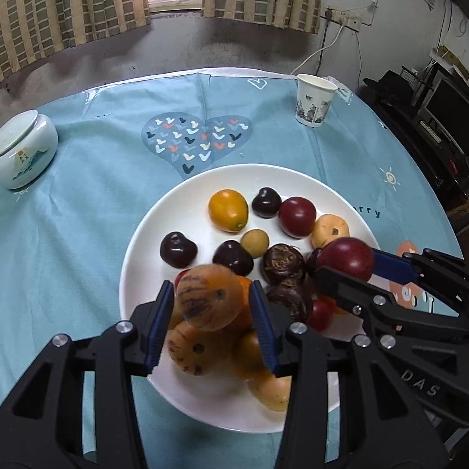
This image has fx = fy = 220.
If a line-scan sensor read this frame column by column starting from the right edge, which would it capture first, the speckled tan fruit at pixel (209, 292) or the paper cup?
Answer:
the paper cup
Hit the paper cup from its left side, as seen in the image: would it move toward the picture's middle?
Answer:
no
If this were one lens of a stereo pair, which would show the smaller disparity between left and right images: the paper cup or the speckled tan fruit at pixel (209, 292)?
Answer:
the paper cup
